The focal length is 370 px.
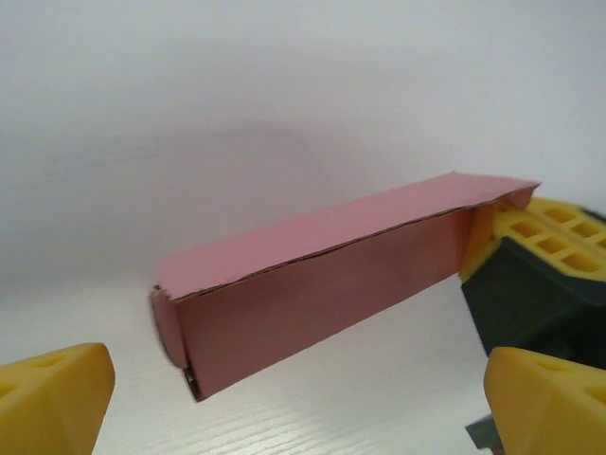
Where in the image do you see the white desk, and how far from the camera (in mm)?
[360,409], 245 mm

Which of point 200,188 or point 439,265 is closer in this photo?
point 439,265

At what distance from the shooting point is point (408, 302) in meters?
0.271

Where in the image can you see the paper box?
(322, 285)

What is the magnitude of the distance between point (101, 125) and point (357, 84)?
0.605ft

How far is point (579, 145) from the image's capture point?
39.2cm

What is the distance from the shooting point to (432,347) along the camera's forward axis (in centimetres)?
27.4

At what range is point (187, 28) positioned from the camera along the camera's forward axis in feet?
0.796

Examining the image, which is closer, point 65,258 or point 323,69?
point 65,258

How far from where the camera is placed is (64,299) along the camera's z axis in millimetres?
192

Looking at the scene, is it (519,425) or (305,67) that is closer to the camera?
(519,425)

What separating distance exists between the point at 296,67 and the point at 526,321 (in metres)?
0.220

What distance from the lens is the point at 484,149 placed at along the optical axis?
1.094 feet

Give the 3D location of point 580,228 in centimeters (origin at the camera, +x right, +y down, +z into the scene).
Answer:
(11.0, 0.1, 14.4)

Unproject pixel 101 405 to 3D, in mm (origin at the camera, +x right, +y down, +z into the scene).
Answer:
(-48, 43, 89)

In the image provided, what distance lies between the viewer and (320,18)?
0.286m

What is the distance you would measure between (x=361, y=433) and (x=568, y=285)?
17.7 cm

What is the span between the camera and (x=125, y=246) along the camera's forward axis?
0.207 meters

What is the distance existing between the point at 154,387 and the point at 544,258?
0.196 m
